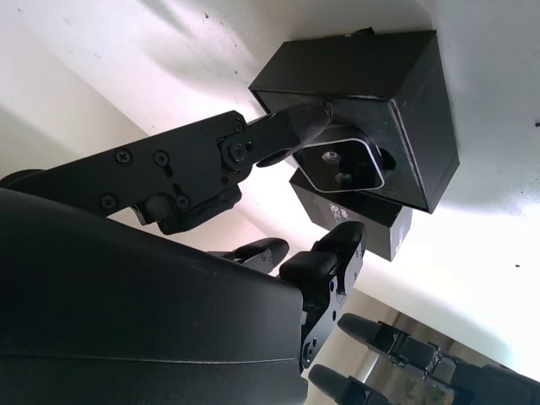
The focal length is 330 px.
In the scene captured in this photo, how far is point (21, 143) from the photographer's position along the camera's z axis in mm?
715

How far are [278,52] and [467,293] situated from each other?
1.202ft

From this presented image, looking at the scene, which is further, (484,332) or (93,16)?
(484,332)

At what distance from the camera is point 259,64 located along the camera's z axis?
232mm

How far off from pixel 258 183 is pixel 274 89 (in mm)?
377

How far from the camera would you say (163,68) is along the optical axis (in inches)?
13.44

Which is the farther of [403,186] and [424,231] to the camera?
[424,231]

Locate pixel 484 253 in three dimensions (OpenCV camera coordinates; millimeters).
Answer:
(179, 43, 283)

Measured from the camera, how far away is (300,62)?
0.558ft

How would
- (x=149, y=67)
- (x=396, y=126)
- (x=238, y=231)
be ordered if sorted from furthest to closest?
1. (x=238, y=231)
2. (x=149, y=67)
3. (x=396, y=126)

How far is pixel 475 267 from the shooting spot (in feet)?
1.044

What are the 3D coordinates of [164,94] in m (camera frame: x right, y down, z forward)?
(-0.142, -0.137, 0.416)

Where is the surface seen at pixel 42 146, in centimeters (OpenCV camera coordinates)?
(-52.3, -12.7, 73.2)

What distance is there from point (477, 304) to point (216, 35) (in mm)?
426

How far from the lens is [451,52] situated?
0.140 metres

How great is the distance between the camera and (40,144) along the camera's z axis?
72.9 cm

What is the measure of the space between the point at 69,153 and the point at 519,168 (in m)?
0.844

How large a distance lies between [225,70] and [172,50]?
62 mm

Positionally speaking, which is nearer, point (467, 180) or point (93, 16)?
point (467, 180)

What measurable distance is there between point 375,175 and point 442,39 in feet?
0.224

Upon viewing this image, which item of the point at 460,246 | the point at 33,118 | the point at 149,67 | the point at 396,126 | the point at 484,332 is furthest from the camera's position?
the point at 33,118

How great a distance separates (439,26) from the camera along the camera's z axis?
0.133 meters

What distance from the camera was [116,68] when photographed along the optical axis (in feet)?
1.417
